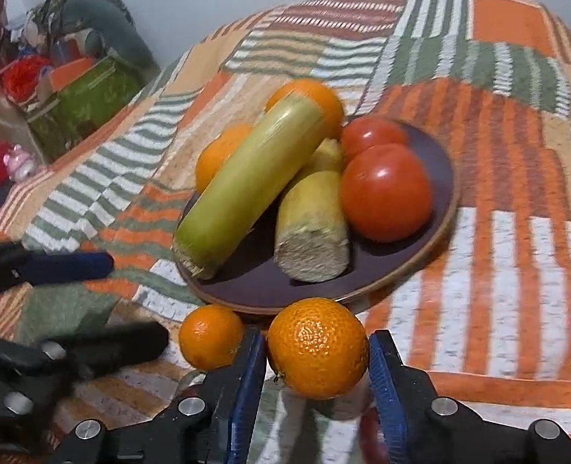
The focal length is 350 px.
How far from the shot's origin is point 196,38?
132.1cm

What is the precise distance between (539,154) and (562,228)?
0.244 feet

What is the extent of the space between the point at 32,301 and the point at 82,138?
1018 millimetres

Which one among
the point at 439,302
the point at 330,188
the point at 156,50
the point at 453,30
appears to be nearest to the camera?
the point at 439,302

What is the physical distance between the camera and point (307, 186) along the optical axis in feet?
0.626

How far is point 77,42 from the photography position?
3.928 ft

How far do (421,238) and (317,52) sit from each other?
1.095 ft

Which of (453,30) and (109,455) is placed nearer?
(109,455)

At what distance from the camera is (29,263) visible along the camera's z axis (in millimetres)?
152

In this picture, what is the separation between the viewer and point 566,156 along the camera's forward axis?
0.625ft

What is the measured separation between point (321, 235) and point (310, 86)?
0.132m

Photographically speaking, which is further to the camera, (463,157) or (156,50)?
(156,50)

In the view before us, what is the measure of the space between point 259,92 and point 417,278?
296 mm

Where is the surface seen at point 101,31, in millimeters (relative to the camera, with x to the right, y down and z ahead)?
(-830, -898, 1215)

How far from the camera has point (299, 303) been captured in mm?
122

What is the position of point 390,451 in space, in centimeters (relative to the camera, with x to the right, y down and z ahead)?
(2.5, 5.3, 7.0)

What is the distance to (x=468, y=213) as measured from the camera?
7.29 inches

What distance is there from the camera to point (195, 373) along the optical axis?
16.4 centimetres

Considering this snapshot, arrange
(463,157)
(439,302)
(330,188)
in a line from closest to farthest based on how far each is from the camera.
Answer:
(439,302) → (330,188) → (463,157)

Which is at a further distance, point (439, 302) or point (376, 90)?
point (376, 90)

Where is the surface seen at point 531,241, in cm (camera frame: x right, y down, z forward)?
(13.4, 0.3, 15.8)

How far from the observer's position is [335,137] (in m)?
0.248

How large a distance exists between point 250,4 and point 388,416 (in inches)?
56.30
